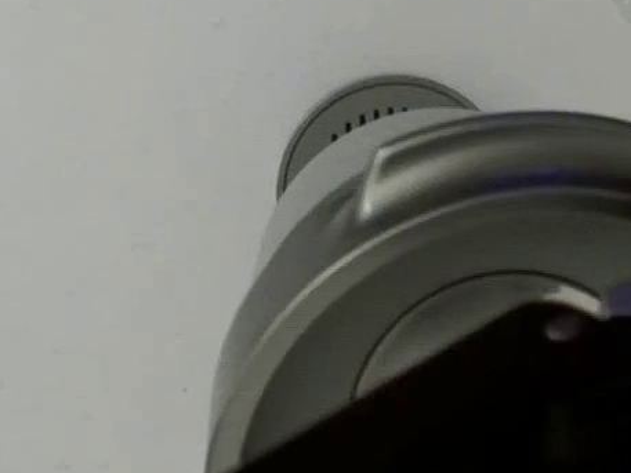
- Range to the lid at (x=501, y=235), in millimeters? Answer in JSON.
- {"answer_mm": 182}
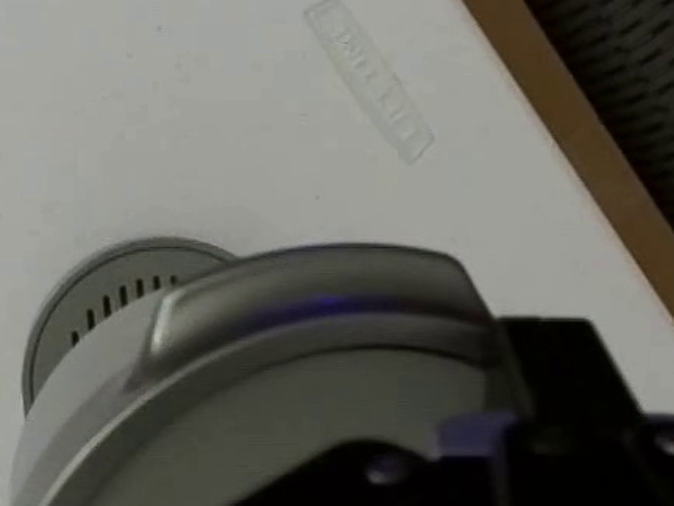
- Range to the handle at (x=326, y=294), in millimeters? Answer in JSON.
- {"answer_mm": 179}
